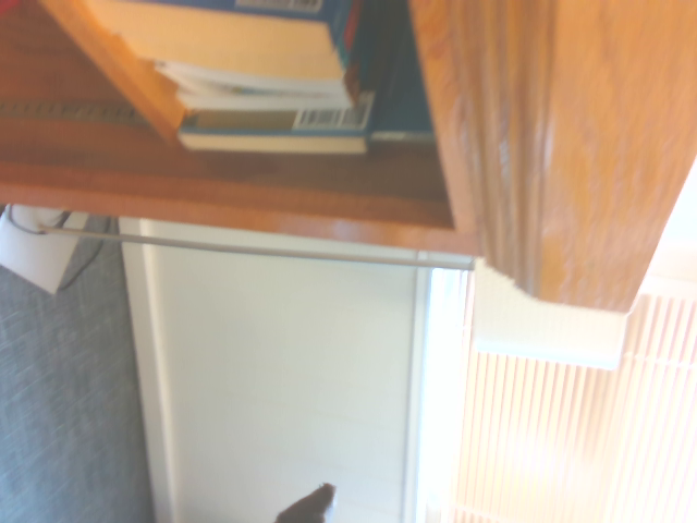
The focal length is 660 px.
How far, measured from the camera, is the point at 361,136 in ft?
1.426

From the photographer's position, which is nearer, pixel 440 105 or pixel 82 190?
pixel 440 105

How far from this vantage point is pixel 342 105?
0.436 meters

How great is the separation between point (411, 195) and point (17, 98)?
1.185ft

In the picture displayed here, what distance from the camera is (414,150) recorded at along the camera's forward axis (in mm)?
448

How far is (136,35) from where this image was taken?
0.391 m

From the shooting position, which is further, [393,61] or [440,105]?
[393,61]

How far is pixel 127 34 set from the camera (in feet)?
1.289

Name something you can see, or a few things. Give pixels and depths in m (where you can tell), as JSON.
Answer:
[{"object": "blurry grey floor", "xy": [65, 372]}, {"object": "wooden shelf", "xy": [230, 208], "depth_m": 0.461}]

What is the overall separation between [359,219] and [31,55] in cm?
36.2

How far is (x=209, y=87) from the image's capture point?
446 millimetres

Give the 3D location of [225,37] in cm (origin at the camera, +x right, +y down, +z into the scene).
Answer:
(-7.1, -12.4, 38.0)

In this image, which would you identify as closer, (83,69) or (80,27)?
(80,27)

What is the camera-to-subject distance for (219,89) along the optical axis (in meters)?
0.446

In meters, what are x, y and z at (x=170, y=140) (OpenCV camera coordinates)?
(-0.131, -0.084, 0.485)

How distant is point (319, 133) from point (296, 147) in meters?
0.025

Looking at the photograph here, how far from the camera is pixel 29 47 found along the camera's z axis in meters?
0.595

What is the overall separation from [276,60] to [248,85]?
0.039 m
